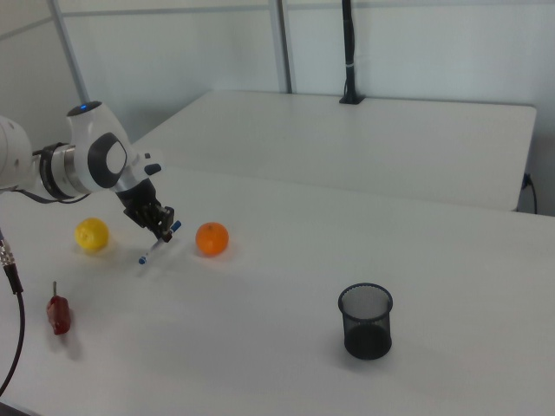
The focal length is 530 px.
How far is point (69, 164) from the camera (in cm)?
92.8
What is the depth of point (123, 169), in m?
1.040
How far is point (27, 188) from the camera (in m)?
0.923
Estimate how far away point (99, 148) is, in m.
0.938
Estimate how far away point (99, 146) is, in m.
0.943
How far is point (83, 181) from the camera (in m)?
0.934
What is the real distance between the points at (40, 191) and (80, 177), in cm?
8.7
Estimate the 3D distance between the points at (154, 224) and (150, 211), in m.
0.033
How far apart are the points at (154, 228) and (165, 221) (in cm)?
7.3
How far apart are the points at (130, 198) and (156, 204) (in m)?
0.061
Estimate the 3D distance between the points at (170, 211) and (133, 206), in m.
0.076
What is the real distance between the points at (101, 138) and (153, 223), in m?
0.254
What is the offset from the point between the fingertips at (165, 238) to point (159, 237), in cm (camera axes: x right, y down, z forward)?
-1.3, -0.2, -0.6
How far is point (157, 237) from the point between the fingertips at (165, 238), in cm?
1.9
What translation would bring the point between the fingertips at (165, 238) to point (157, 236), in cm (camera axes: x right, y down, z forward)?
-1.6, -0.7, -1.1
